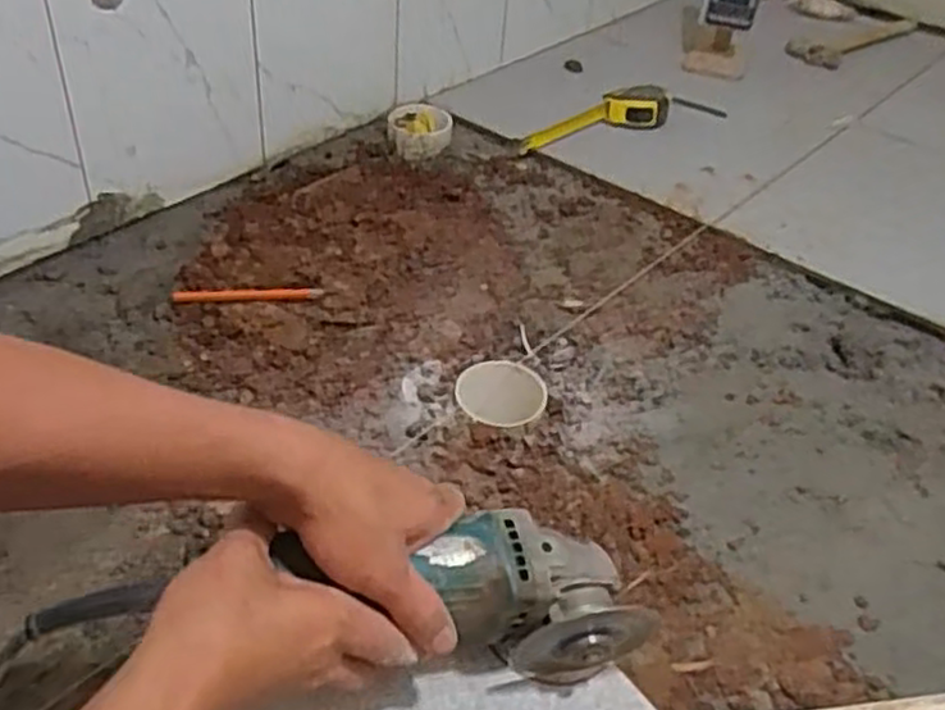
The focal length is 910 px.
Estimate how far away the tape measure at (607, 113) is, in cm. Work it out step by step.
Endpoints: (522, 140), (669, 110)
Actual span ≈ 22.3 cm
Apparent span = sqrt((669 - 522)^2 + (140 - 110)^2) = 150 px
Distance = focal length * actual span / apparent span = 910 * 22.3 / 150 = 135.3 cm
